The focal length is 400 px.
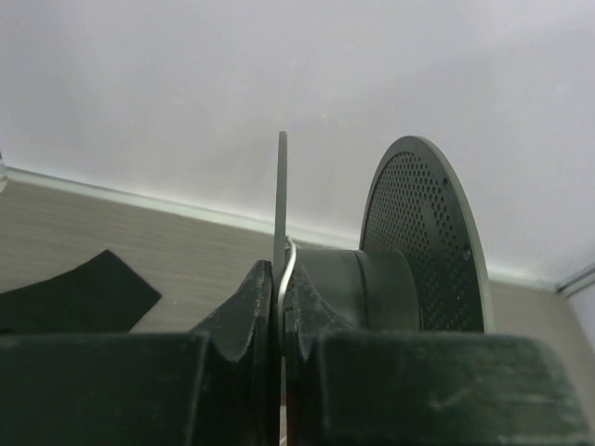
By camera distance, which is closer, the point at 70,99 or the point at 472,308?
the point at 472,308

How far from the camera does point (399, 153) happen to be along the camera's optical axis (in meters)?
0.209

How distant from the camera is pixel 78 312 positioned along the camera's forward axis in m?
0.493

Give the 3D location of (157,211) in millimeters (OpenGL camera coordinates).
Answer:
(-228, 19, -645)

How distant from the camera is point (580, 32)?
49.1 cm

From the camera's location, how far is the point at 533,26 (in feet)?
1.587

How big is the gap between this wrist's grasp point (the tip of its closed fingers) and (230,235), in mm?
532

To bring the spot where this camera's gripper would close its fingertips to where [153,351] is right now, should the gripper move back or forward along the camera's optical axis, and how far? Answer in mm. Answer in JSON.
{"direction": "back", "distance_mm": 117}

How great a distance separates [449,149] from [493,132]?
6.4 centimetres

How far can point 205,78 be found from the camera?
20.29 inches

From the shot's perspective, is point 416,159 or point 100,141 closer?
point 416,159

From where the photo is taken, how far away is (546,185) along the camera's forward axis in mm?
688

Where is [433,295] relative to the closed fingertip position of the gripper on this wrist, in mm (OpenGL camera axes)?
(63, -10, -15)

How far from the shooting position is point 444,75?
0.527 meters

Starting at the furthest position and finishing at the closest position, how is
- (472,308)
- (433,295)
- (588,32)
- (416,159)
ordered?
(588,32)
(416,159)
(433,295)
(472,308)

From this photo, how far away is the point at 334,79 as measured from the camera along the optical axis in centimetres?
52.6

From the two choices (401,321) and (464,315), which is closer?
(464,315)

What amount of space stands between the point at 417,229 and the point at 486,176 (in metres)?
0.556

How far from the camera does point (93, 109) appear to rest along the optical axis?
1.774 ft

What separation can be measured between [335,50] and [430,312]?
1.360 feet

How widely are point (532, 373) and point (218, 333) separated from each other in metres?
0.062

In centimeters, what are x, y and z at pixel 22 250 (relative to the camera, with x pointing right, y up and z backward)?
(-37.2, -3.7, -52.6)

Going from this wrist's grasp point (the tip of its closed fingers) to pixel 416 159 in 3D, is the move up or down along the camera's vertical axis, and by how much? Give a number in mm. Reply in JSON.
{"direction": "up", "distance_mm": 48}

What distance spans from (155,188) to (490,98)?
52.1cm

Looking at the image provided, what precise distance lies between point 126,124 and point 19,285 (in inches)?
10.05

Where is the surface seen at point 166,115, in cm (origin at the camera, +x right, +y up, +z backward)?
(-18.3, 15.0, -55.4)

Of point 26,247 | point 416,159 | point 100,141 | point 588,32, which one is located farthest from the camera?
point 100,141
